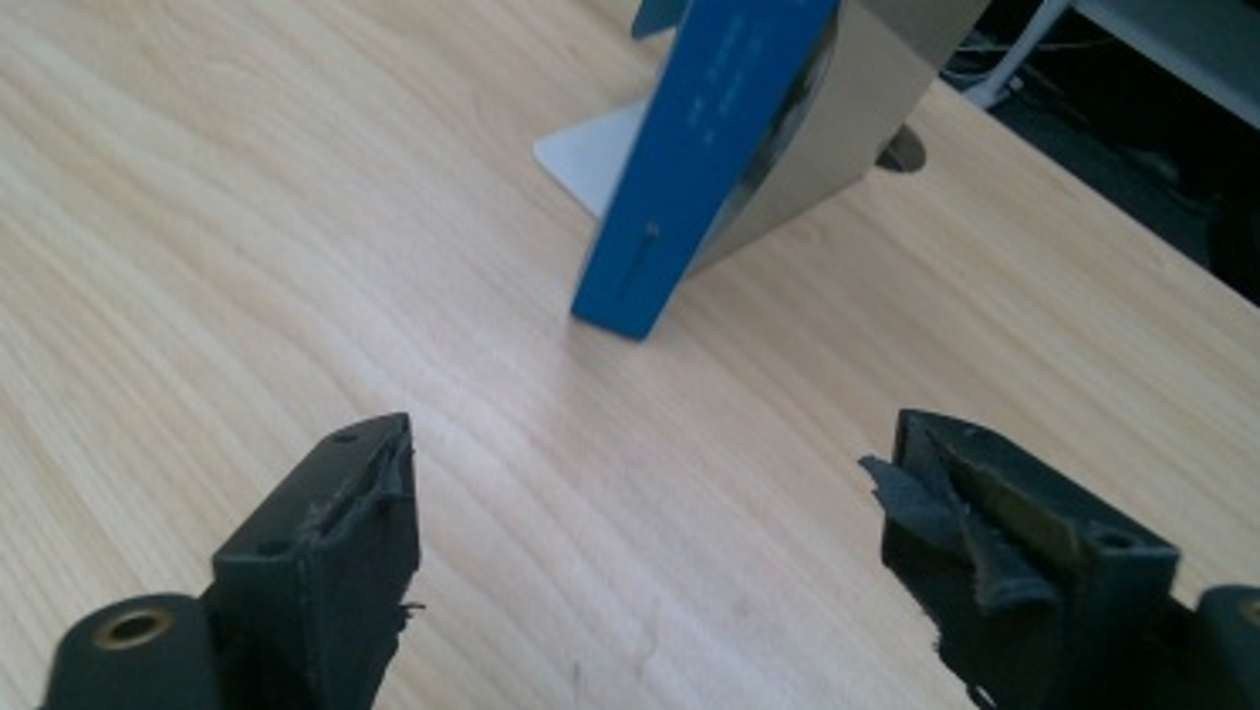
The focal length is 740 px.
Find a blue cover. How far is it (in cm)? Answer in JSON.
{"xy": [748, 42], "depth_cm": 16.1}
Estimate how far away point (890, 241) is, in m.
0.317
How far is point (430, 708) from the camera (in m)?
0.178
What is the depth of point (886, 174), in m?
0.344
